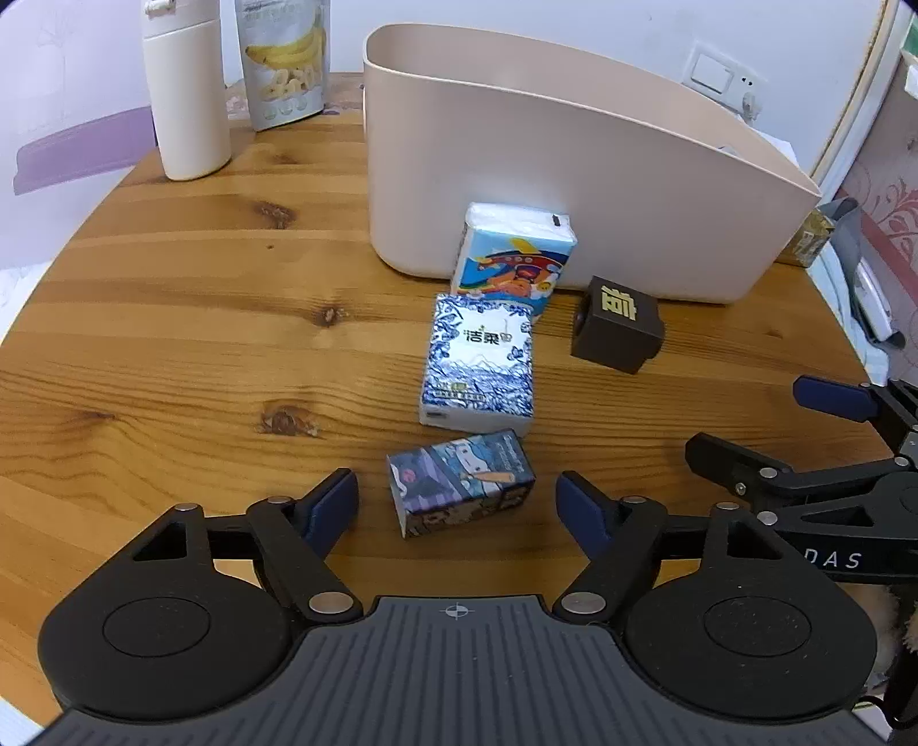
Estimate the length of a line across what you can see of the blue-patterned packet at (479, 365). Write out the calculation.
Physical span ≈ 4.5 cm
Endpoints: (427, 358), (532, 373)
Apparent span = √((532 - 427)² + (373 - 358)²) = 106 px
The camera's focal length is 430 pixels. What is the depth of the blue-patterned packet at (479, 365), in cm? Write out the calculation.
Distance from the camera = focal length × physical span / apparent span = 430 × 4.5 / 106 = 18.3 cm
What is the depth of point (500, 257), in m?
0.182
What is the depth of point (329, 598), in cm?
6.2
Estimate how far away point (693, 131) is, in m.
0.305
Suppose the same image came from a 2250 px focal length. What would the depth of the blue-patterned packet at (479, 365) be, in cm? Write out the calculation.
Distance from the camera = focal length × physical span / apparent span = 2250 × 4.5 / 106 = 95.5 cm
